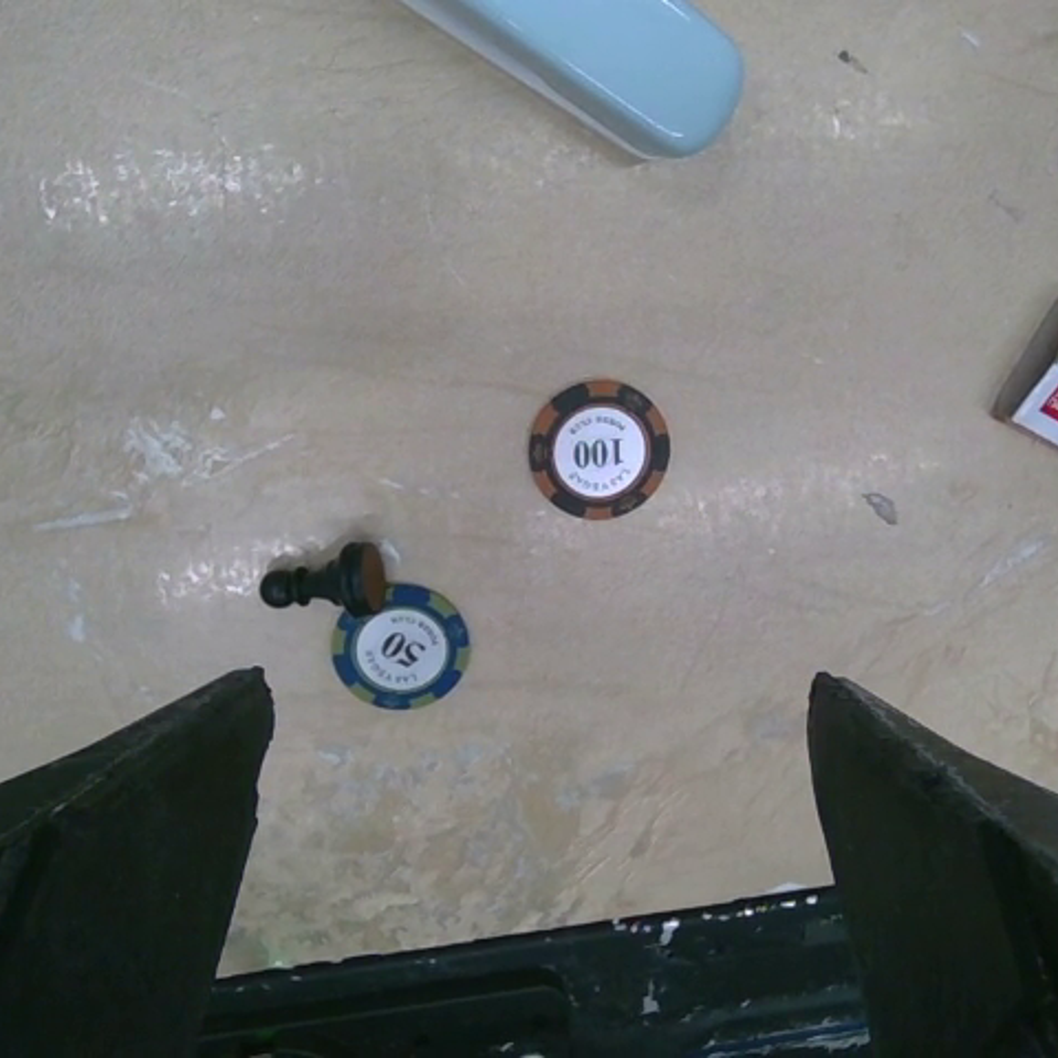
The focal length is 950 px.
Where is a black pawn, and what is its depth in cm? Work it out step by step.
Location: (351, 583)
Endpoints: (263, 579), (384, 579)
Size in the image = 384 - 263 = 121 px
Physical size ~ 3.4 cm
Distance from the camera = focal length * physical size / size in the image = 950 * 3.4 / 121 = 26.7 cm
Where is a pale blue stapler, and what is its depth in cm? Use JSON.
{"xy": [631, 60], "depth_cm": 20.0}
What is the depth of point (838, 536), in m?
0.290
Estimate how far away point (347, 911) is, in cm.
30.8
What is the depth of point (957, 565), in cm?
30.0
